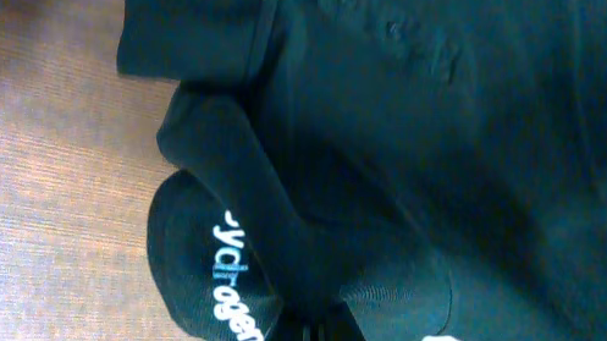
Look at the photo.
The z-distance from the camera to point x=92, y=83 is 20 centimeters.
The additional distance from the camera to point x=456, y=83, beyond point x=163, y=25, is 6 centimeters.
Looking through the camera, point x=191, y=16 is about 20 centimeters away.
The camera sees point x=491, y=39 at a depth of 26 centimeters.
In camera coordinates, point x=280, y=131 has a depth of 22 centimeters.
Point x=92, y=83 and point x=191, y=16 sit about 6 centimeters from each other.
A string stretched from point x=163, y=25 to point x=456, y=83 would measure 18 centimeters.
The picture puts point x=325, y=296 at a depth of 8 centimeters.
